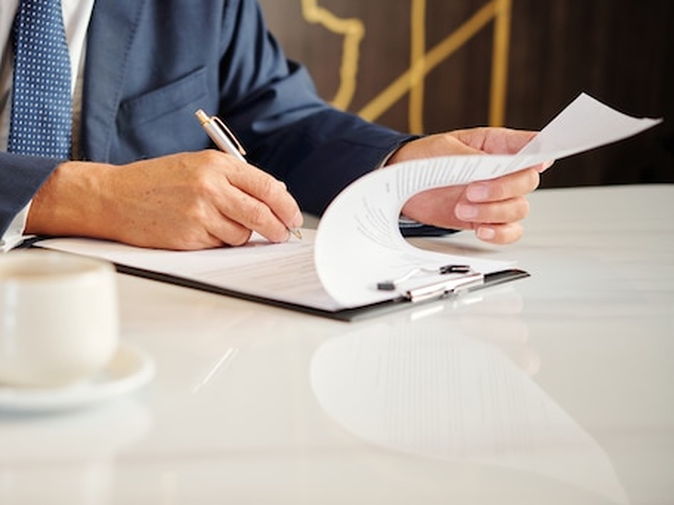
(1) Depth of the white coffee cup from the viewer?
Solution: 82 cm.
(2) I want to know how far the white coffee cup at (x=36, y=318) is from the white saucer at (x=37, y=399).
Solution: 5 cm.
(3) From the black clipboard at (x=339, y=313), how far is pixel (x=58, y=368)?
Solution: 27 cm.
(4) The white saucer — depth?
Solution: 83 cm.
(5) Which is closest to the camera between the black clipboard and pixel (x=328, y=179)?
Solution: The black clipboard.
